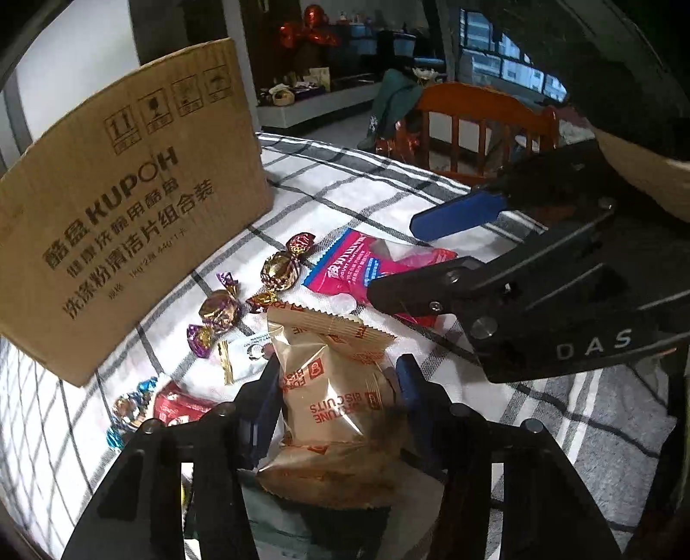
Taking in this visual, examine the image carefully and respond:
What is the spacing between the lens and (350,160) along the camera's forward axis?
265 millimetres

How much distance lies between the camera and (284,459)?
0.247 ft

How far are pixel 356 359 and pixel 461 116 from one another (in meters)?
0.480

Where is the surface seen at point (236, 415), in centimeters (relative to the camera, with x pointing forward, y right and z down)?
(7.3, -3.3, 3.9)

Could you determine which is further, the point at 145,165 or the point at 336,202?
the point at 336,202

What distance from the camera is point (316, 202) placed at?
0.721ft

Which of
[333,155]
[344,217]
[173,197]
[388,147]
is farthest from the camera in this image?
[388,147]

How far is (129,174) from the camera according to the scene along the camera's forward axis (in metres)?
0.102

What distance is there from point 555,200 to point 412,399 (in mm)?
113

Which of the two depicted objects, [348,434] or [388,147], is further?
[388,147]

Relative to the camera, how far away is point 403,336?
5.56 inches

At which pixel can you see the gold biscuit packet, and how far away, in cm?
(337, 387), 8.6 cm

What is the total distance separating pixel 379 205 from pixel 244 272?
0.120 meters

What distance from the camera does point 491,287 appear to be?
0.068m

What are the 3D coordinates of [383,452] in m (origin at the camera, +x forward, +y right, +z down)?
(0.083, 0.015, 0.058)

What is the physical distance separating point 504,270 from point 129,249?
0.627 ft

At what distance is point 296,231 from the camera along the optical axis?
0.199 m

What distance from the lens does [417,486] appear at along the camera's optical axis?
9.5cm
